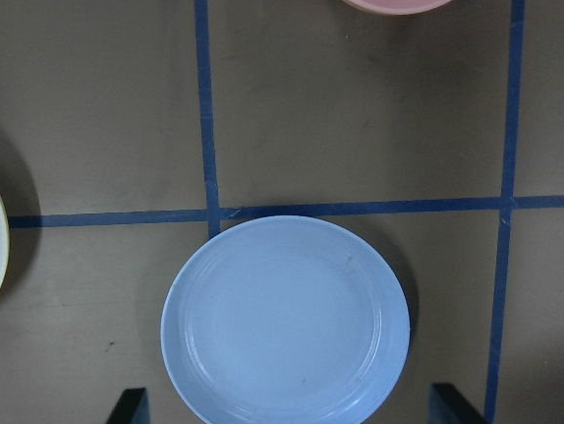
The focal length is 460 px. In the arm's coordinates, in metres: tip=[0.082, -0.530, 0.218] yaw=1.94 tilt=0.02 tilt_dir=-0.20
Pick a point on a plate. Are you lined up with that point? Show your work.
Plate: pixel (285, 327)
Spot straight below the gripper: (269, 266)
Error right in the image ≈ 0.013 m
Error up in the image ≈ -0.053 m
Image right, in the arm's axes = (cos(yaw), sin(yaw)) = (cos(1.94), sin(1.94)) = (-0.361, 0.933)
Image up, in the arm's axes = (-sin(yaw), cos(yaw)) = (-0.933, -0.361)
Move = error right × image right + error up × image up = 0.013 × (-0.361, 0.933) + (-0.053) × (-0.933, -0.361) = (0.045, 0.031) m
Goal = tip + move = (0.082, -0.530) + (0.045, 0.031) = (0.127, -0.499) m
Length of the move = √(0.045² + 0.031²) = 0.055 m
Lined up (within 0.02 m)? 0.055 ≥ 0.02, so no
